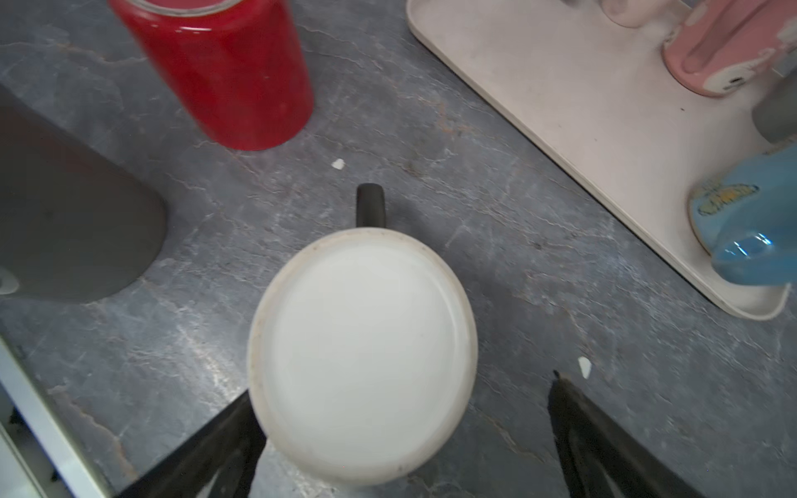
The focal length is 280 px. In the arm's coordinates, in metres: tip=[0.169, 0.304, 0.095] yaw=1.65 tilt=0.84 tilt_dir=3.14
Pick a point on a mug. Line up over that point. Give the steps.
Mug: pixel (366, 317)
Going straight down, the gripper lands at: (394, 378)
Offset right in the image ≈ -0.013 m
Offset up in the image ≈ 0.023 m
Image right, in the arm's axes = (cos(yaw), sin(yaw)) = (cos(1.65), sin(1.65)) = (-0.079, 0.997)
Image up, in the arm's axes = (-sin(yaw), cos(yaw)) = (-0.997, -0.079)
Move = offset right · image right + offset up · image up = -0.013 · (-0.079, 0.997) + 0.023 · (-0.997, -0.079) = (-0.022, -0.015) m
Goal = tip + move = (0.169, 0.304) + (-0.022, -0.015) = (0.147, 0.289) m
Distance to move = √((-0.022)² + (-0.015)²) = 0.027 m
Lined up before the move (within 0.02 m)? 0.027 ≥ 0.02, so no
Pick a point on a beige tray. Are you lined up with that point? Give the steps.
Beige tray: pixel (574, 76)
Going straight down, the gripper lands at: (394, 378)
Offset right in the image ≈ 0.169 m
Offset up in the image ≈ 0.244 m
Image right, in the arm's axes = (cos(yaw), sin(yaw)) = (cos(1.65), sin(1.65)) = (-0.079, 0.997)
Image up, in the arm's axes = (-sin(yaw), cos(yaw)) = (-0.997, -0.079)
Move = offset right · image right + offset up · image up = 0.169 · (-0.079, 0.997) + 0.244 · (-0.997, -0.079) = (-0.257, 0.149) m
Goal = tip + move = (0.169, 0.304) + (-0.257, 0.149) = (-0.088, 0.453) m
Distance to move = √((-0.257)² + 0.149²) = 0.297 m
Lined up (within 0.02 m)? 0.297 ≥ 0.02, so no
